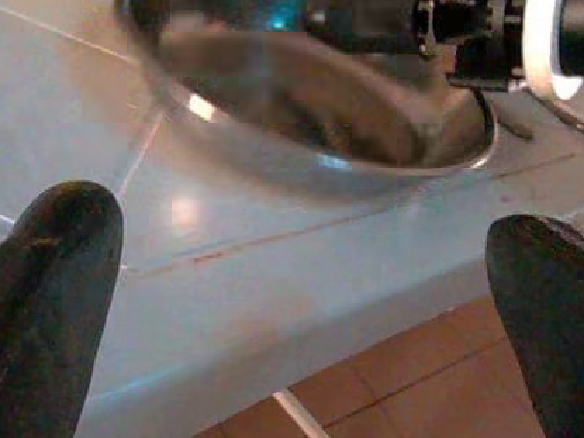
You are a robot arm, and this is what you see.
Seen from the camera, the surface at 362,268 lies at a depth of 18 centimeters.
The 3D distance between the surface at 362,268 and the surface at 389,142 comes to 8 centimeters.
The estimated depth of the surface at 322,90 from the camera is 27 centimeters.
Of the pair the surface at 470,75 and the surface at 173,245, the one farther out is the surface at 470,75.
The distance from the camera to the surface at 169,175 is 19 centimeters.
